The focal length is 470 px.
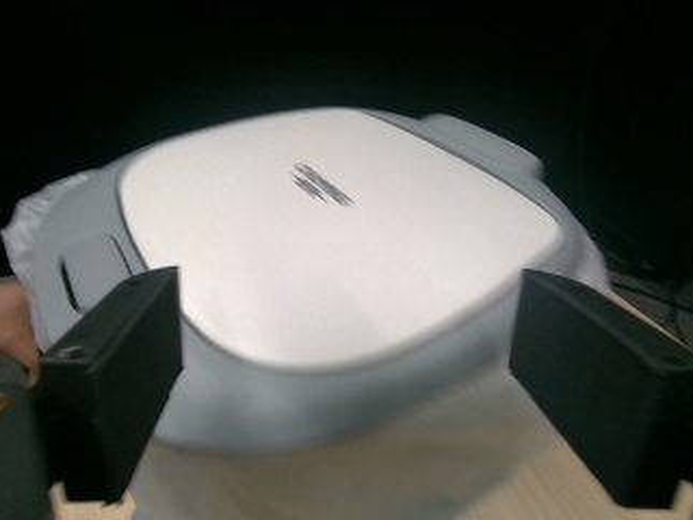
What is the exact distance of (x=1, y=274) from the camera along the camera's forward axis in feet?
3.844

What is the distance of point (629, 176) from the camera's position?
1.486m

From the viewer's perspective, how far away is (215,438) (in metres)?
0.124

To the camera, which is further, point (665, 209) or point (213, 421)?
point (665, 209)

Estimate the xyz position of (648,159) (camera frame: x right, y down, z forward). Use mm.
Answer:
(858, -289, 1429)

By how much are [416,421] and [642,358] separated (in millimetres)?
79

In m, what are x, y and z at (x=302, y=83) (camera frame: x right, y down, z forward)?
(-0.110, -0.429, 1.137)

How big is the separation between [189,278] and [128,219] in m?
0.047

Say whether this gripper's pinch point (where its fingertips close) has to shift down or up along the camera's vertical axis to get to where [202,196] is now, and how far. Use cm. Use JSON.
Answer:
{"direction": "up", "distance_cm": 3.4}

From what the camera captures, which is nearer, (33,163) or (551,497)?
(551,497)

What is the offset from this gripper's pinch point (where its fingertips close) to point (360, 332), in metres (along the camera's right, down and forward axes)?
(0.006, 0.015, 0.029)

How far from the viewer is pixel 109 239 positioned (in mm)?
169

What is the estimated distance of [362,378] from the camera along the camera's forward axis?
0.133m

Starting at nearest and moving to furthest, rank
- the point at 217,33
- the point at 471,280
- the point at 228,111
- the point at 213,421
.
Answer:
the point at 213,421 → the point at 471,280 → the point at 217,33 → the point at 228,111

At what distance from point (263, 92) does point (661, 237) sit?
125.3 cm

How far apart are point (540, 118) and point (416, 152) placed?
55.33 inches

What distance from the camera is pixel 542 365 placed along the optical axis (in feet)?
0.315

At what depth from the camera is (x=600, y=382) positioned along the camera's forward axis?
8.0 cm

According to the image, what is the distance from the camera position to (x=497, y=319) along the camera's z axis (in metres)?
0.152

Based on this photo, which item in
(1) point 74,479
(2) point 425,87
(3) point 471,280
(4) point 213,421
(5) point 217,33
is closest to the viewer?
(1) point 74,479

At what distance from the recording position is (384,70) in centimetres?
120.1

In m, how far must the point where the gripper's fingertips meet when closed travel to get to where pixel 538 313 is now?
0.043

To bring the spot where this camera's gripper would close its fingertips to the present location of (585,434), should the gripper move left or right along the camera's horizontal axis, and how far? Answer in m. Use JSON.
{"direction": "right", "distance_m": 0.043}

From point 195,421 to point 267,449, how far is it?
0.068 feet

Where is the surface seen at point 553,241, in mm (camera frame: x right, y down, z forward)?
(75, -7, 180)

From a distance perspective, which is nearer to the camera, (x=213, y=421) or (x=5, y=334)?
(x=213, y=421)

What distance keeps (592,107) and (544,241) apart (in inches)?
59.11
